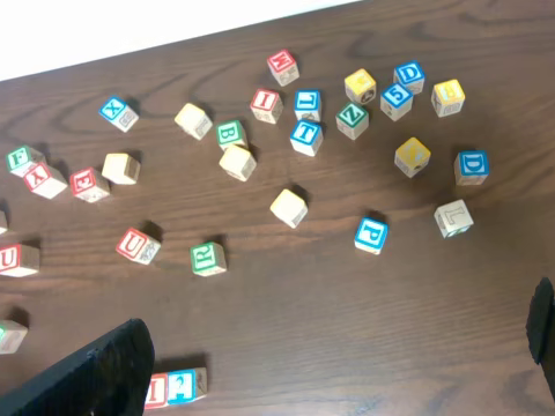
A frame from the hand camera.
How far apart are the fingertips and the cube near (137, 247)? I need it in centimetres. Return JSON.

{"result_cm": 41.2}

